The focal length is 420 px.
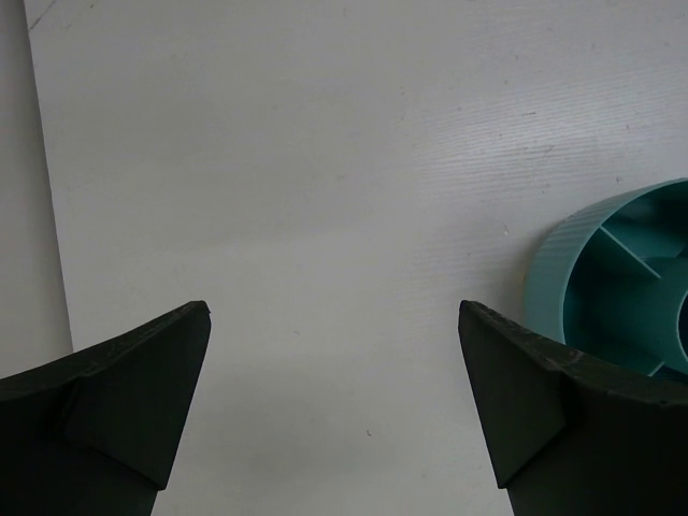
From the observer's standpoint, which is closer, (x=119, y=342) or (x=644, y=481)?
(x=644, y=481)

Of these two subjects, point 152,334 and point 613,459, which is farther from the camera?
point 152,334

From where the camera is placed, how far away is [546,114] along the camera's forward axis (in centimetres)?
31.3

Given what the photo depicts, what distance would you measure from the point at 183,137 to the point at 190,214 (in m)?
0.064

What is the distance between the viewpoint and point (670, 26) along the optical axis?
303 mm

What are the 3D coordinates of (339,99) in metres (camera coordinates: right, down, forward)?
(-0.006, -0.129, 0.329)

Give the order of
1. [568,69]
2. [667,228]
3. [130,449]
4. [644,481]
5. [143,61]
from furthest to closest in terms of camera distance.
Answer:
[143,61], [568,69], [667,228], [130,449], [644,481]

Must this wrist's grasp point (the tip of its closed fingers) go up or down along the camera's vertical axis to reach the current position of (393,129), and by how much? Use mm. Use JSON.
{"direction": "up", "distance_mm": 120}

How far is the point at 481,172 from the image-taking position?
31.9cm

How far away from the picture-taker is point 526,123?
315mm

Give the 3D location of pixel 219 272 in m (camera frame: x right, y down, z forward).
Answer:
(-0.103, 0.007, 0.341)

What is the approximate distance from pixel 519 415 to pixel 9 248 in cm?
39.0

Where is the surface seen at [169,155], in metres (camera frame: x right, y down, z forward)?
(-0.146, -0.089, 0.344)

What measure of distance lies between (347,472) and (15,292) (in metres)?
0.303

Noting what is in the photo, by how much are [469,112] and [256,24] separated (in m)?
0.184

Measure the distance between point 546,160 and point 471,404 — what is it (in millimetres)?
194

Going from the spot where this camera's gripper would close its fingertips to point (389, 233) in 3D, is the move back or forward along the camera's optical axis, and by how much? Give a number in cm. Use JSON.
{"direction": "forward", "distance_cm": 17.7}

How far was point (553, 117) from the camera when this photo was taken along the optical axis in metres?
0.313

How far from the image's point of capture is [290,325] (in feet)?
1.103

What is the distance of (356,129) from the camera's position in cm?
32.8

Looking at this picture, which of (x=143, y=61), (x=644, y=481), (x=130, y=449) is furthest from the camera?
(x=143, y=61)

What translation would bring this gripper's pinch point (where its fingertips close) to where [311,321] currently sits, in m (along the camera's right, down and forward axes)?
(-0.023, 0.030, 0.185)

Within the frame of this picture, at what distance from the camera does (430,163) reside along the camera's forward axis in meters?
0.323

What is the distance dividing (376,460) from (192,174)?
273mm

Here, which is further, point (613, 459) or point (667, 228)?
point (667, 228)

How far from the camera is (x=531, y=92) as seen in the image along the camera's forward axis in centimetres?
31.4

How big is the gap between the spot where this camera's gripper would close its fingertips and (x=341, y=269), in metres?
0.182
